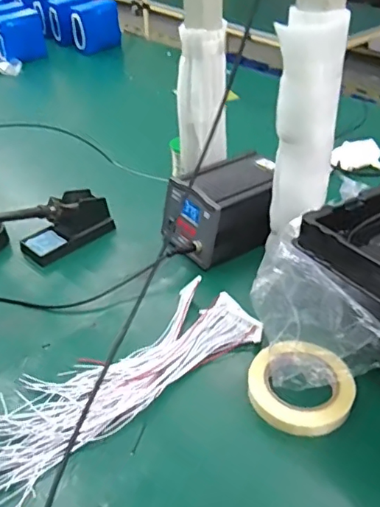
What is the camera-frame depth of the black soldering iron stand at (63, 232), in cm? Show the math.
Opposite edges: (20, 247), (106, 201)
Physical span across the line of sight ≈ 16.7 cm
Span in the image = √((106 - 20)² + (247 - 201)²) = 98 px
Focal length ≈ 520 px
Distance from the camera = focal length · physical span / span in the image = 520 · 16.7 / 98 = 88.6 cm
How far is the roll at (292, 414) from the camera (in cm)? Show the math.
Opposite edges: (247, 388), (356, 388)
Physical span across the line of sight ≈ 12.7 cm
Span in the image = 356 - 247 = 109 px
Distance from the camera = focal length · physical span / span in the image = 520 · 12.7 / 109 = 60.6 cm
